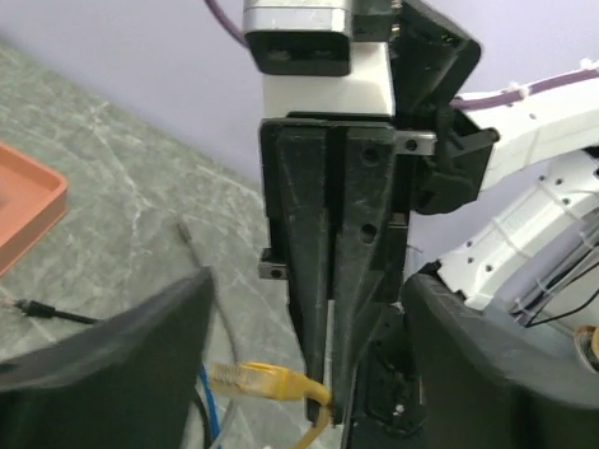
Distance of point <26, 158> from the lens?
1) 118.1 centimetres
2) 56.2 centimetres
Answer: 2
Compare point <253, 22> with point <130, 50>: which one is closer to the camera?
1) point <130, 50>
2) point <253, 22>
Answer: 2
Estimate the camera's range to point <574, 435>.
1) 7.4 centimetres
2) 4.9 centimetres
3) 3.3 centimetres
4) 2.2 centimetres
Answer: 2
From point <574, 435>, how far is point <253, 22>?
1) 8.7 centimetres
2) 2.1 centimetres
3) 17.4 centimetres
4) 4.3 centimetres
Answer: 3
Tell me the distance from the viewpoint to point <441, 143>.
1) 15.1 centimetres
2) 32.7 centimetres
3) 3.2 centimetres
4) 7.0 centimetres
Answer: 2
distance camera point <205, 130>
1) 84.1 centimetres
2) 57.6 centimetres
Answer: 1
